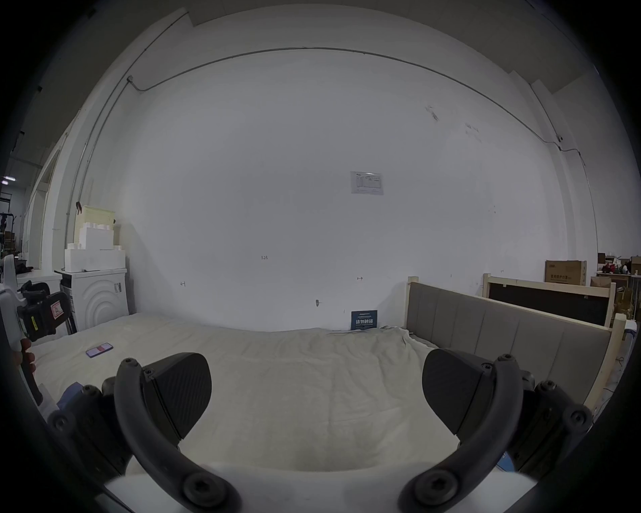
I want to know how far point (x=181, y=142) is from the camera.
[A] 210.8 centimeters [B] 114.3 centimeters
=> B
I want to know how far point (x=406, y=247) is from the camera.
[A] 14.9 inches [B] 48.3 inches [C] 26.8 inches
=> B
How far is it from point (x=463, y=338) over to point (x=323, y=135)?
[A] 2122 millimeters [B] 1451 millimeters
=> B
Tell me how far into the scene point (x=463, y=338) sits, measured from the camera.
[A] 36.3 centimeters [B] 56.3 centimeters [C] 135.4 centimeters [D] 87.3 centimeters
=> B
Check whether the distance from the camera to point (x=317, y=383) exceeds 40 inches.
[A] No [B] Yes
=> A
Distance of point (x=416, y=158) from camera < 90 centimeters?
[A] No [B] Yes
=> A
